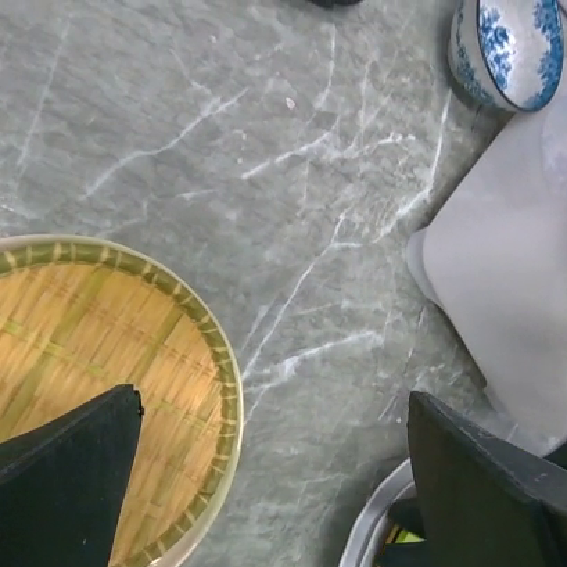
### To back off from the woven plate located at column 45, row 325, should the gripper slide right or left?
Right

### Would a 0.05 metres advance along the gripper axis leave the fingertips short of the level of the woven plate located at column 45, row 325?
Yes

